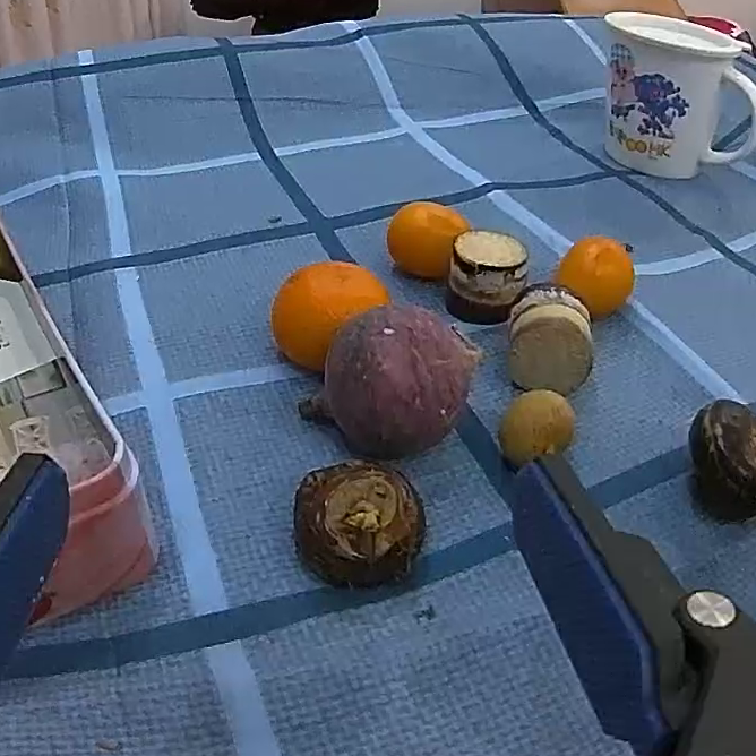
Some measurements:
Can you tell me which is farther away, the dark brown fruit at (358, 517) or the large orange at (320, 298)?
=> The large orange.
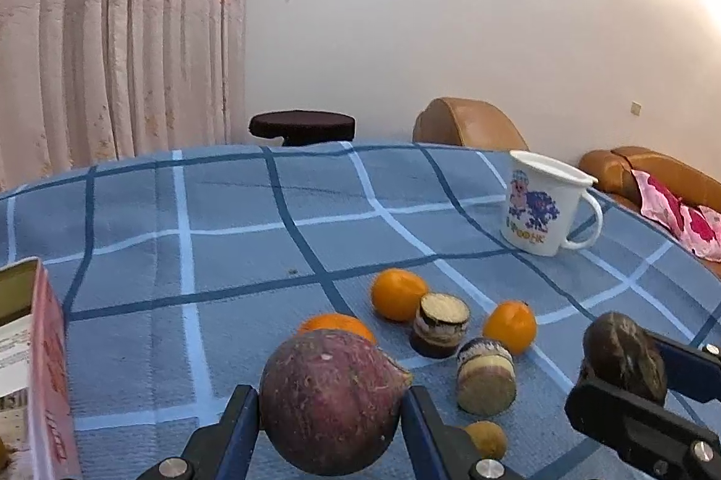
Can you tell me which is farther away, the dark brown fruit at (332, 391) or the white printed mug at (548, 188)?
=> The white printed mug.
